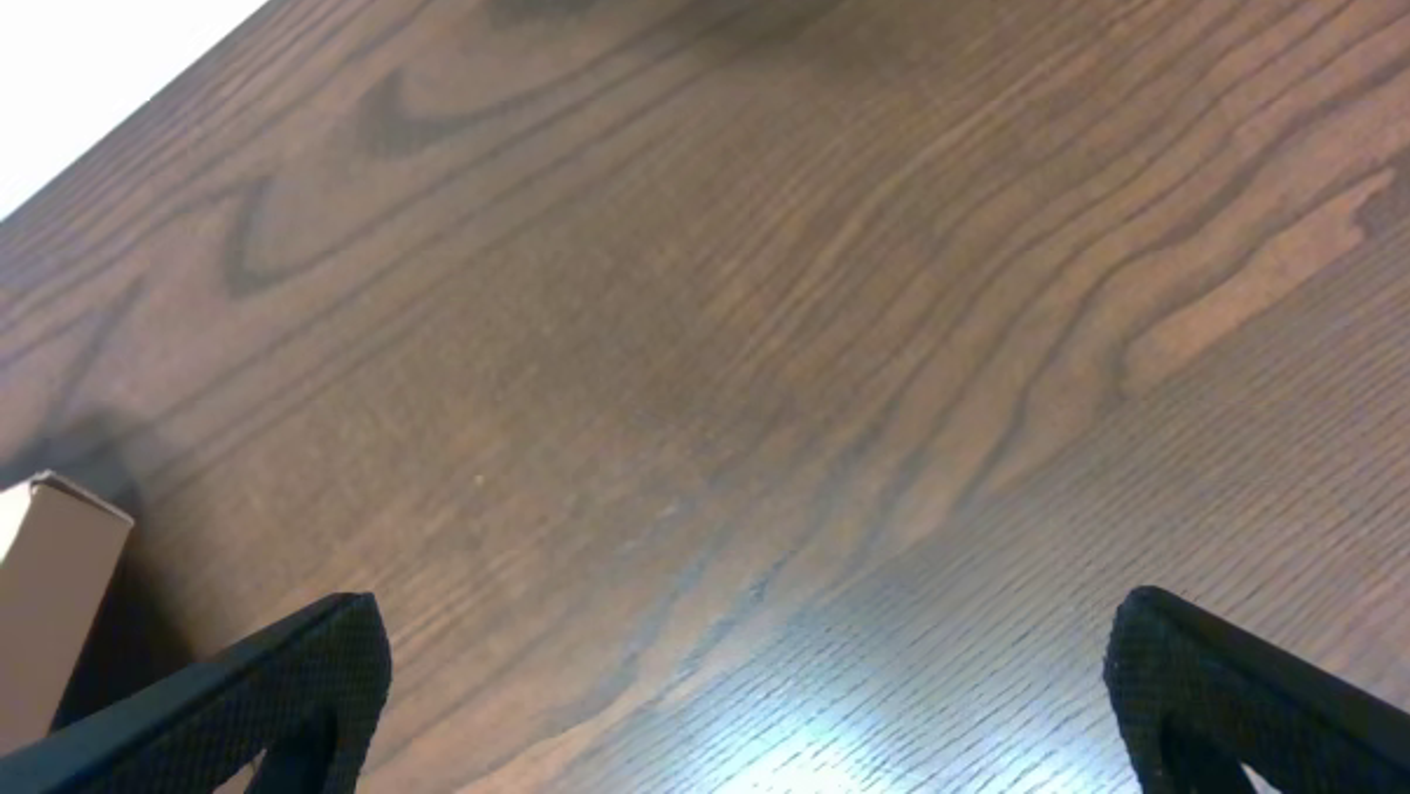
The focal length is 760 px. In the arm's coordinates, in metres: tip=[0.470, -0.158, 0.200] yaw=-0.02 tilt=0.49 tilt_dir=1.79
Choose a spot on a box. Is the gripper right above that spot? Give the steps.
Box: at (64, 532)
Spot straight below the gripper: (810, 483)
Gap right in the picture ~ -0.298 m
Gap up in the picture ~ -0.024 m
Picture right, in the arm's axes = (cos(yaw), sin(yaw)) = (cos(-0.02), sin(-0.02)) = (1.000, -0.020)
Picture up, in the arm's axes = (-sin(yaw), cos(yaw)) = (0.020, 1.000)
Move = gap right * picture right + gap up * picture up = -0.298 * (1.000, -0.020) + (-0.024) * (0.020, 1.000) = (-0.298, -0.018) m
Goal = tip + move = (0.470, -0.158) + (-0.298, -0.018) = (0.172, -0.176) m
Distance to move = sqrt((-0.298)**2 + (-0.018)**2) = 0.299 m
Lined up (within 0.02 m)? 0.299 >= 0.02, so no
